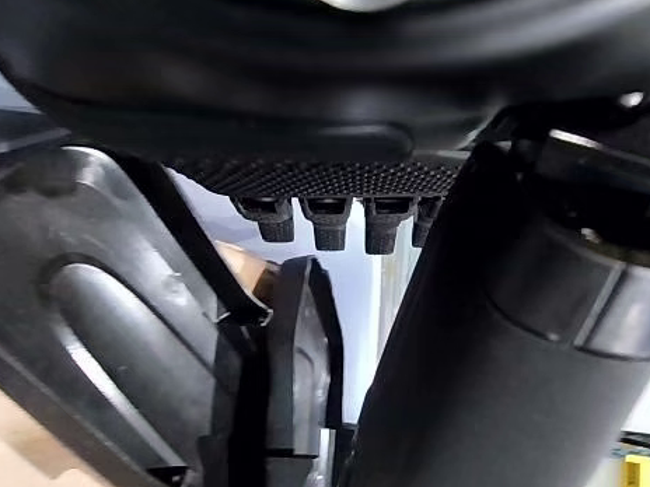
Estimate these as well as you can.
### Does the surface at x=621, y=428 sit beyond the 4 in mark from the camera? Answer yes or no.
no

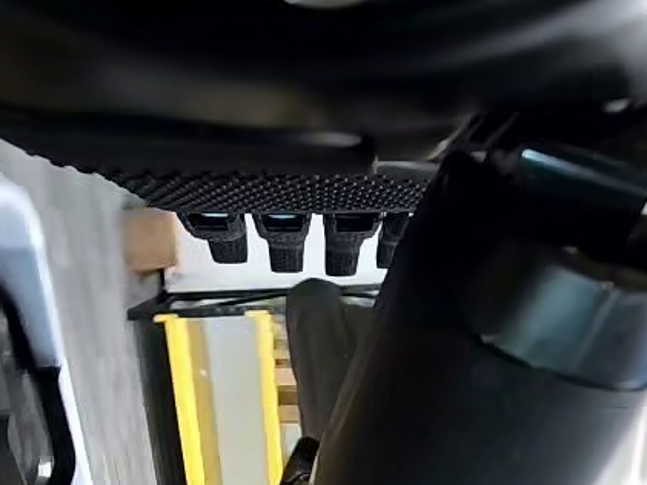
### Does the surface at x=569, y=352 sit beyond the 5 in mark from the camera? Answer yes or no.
no

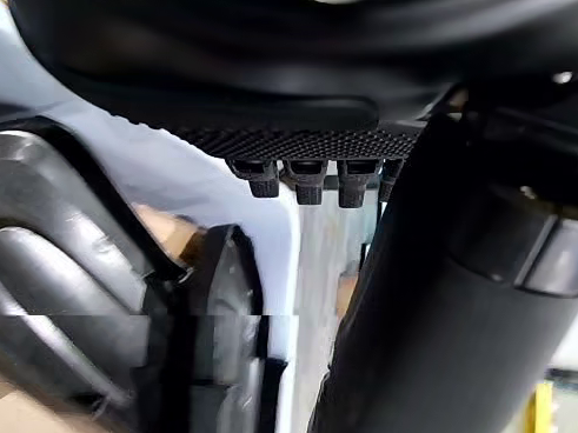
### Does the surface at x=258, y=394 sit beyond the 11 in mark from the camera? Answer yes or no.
yes

